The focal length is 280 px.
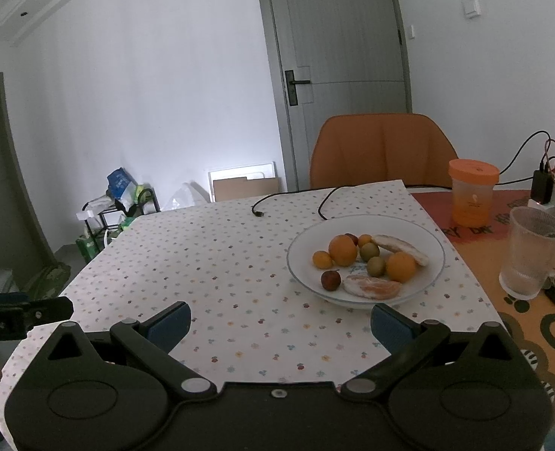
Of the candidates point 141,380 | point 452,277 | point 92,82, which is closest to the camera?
point 141,380

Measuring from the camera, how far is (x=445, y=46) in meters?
0.945

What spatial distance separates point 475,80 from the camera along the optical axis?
813 mm

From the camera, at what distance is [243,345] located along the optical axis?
11.04 inches

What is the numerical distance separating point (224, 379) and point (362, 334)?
0.147 m

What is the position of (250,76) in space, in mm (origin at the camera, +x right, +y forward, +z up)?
(-166, 1587, 930)

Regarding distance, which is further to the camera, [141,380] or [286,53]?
[286,53]

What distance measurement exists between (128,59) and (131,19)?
0.328 meters

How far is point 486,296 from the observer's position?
10.44 inches

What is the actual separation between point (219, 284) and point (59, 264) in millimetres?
2549

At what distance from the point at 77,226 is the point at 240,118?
72.55 inches

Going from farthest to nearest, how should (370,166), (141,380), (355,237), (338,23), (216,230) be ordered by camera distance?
1. (338,23)
2. (370,166)
3. (216,230)
4. (355,237)
5. (141,380)

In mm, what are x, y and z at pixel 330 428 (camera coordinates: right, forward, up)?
(10, 42, -38)

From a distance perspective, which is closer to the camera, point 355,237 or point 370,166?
point 355,237

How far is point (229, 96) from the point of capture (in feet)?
5.419

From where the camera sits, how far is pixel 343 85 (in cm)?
154.7

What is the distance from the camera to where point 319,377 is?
23.2cm

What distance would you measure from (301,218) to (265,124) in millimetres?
1341

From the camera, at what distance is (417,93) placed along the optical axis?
1.411 meters

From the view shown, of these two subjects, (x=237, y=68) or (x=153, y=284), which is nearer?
(x=153, y=284)

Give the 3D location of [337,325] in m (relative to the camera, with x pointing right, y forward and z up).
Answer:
(0.065, 0.288, -0.107)

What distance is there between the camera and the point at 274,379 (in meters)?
0.237

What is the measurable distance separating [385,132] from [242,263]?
63.0 cm
